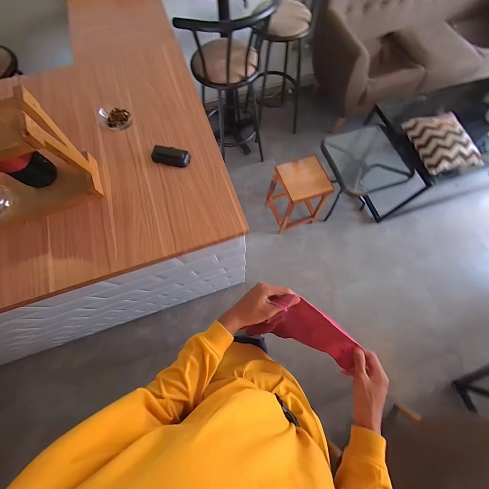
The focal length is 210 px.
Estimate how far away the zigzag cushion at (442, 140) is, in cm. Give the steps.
Opposite edges: (401, 124), (483, 163)
Actual size: about 49.0 cm
Size in pixels = sqrt((483 - 401)^2 + (163 - 124)^2) = 91 px
Depth = focal length * actual size / size in pixels = 210 * 49.0 / 91 = 113.1 cm
